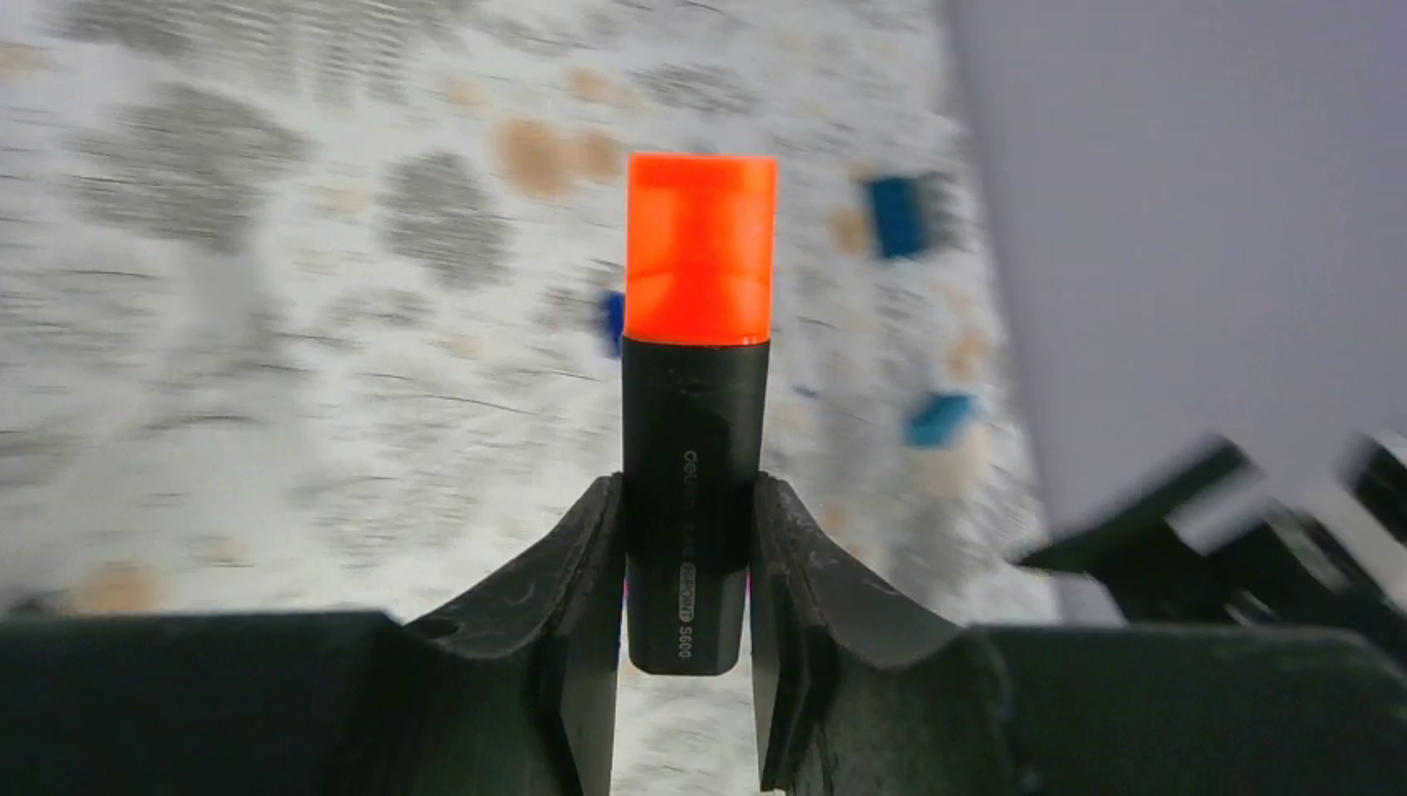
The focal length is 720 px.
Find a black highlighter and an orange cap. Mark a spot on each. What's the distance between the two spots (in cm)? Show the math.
Black highlighter: pixel (694, 483), depth ≈ 13.2 cm
Orange cap: pixel (701, 249), depth ≈ 11.9 cm
Offset in the image plane ≈ 4.0 cm
Depth offset = 13.2 - 11.9 = 1.3 cm
Distance = √(offset in the image plane² + depth offset²) = √(4.0² + 1.3²) = 4.2 cm
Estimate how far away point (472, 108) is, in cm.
32.3
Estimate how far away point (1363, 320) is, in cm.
55.0
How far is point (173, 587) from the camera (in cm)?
23.0
